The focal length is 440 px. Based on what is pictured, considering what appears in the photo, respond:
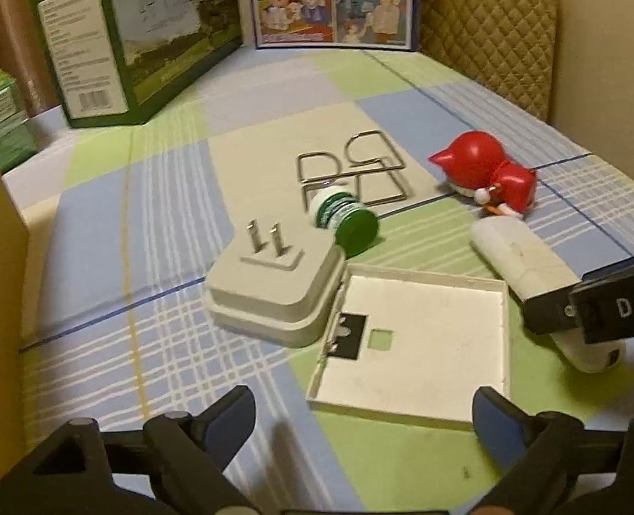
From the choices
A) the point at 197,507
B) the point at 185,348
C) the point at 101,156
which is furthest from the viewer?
the point at 101,156

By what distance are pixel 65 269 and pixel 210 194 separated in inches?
4.79

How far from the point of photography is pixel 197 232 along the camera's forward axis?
0.942ft

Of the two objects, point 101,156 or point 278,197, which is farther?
point 101,156

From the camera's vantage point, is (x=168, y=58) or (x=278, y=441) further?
(x=168, y=58)

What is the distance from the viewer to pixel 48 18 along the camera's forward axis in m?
0.354

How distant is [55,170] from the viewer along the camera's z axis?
388 millimetres

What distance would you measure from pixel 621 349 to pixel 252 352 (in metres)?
0.184

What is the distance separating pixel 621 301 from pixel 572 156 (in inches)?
10.70

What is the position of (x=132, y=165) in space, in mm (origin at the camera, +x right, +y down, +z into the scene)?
(-168, -84, 367)

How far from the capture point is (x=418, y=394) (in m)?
0.185

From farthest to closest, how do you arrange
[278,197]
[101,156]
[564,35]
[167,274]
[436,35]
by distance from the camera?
[564,35]
[436,35]
[101,156]
[278,197]
[167,274]

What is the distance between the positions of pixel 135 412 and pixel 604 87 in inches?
37.25

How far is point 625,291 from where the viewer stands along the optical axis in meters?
0.107

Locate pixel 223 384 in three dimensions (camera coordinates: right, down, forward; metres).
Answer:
(-0.046, 0.060, 0.202)

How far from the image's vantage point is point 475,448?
16.3 centimetres

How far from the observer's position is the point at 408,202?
29.2 centimetres

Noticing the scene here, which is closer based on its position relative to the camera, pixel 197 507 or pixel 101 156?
pixel 197 507

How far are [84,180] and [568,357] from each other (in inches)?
15.76

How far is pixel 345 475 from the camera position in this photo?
0.533 feet

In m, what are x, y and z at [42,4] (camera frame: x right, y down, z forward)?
(-0.305, -0.274, 0.342)

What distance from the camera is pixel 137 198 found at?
0.327 metres
